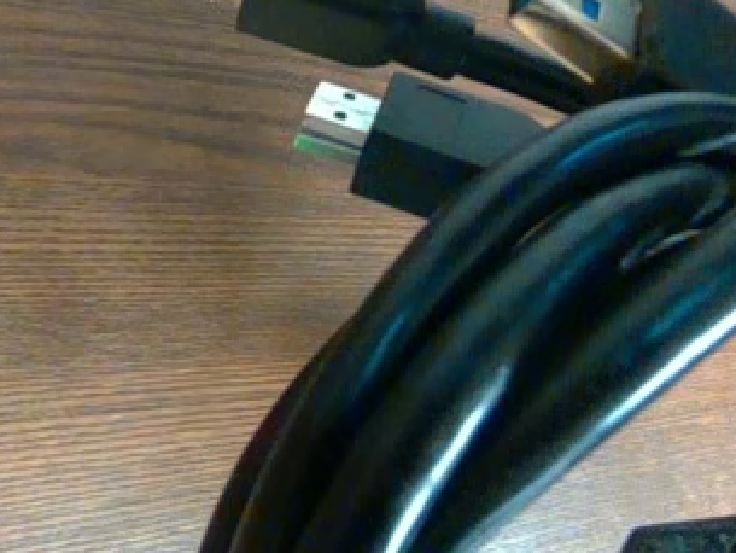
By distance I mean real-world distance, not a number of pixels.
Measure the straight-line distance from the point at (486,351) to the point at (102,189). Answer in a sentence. The distance of the point at (486,351) from the point at (102,189) is about 0.159 m.
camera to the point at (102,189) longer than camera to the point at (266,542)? yes
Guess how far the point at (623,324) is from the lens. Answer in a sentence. The point at (623,324) appears at a camera distance of 0.071 m.
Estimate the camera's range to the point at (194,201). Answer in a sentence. The point at (194,201) lies at roughly 0.221 m from the camera.
